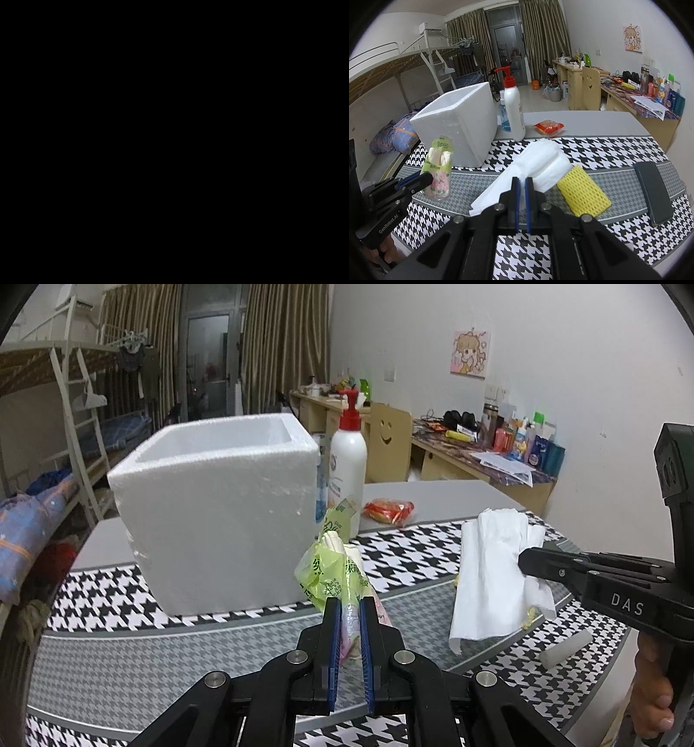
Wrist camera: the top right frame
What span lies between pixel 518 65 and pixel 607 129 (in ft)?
12.248

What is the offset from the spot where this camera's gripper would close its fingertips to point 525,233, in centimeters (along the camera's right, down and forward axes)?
(0.5, 10.4, 5.1)

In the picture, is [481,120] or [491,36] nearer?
[481,120]

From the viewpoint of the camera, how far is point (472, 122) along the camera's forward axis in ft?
0.875

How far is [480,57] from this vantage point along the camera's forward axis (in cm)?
273.8

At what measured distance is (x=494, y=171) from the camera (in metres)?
0.295

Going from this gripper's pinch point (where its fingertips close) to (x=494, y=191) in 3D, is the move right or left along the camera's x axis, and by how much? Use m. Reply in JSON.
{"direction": "left", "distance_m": 0.030}

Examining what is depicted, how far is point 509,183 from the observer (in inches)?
5.20

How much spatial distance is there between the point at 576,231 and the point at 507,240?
16.2 cm

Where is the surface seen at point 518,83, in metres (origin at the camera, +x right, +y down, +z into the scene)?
(-0.094, -1.899, 3.665)

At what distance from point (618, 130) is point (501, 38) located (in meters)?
3.953

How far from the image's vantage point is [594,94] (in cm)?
89.5

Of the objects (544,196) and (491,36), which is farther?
(491,36)

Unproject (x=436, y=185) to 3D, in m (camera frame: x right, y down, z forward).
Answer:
(-0.121, 0.055, 0.153)

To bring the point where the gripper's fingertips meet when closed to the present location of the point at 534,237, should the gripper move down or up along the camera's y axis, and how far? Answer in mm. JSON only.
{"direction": "down", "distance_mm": 107}

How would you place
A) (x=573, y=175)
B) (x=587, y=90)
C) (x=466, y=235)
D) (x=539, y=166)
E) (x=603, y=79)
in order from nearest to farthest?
1. (x=466, y=235)
2. (x=539, y=166)
3. (x=573, y=175)
4. (x=603, y=79)
5. (x=587, y=90)

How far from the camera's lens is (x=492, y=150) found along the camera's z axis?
0.354 meters

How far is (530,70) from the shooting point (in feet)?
10.462

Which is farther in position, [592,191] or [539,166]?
[592,191]

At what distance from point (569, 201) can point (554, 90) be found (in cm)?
238.0

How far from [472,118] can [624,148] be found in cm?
39.0

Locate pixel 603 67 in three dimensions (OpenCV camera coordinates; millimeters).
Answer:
(1226, -1195, 1443)

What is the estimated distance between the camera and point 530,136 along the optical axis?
37.6cm

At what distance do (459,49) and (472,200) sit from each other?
309.3cm

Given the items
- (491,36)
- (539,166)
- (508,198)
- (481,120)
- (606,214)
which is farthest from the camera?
(491,36)

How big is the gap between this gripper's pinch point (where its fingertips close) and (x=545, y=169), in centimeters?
2.7

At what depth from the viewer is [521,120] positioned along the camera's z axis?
13.20 inches
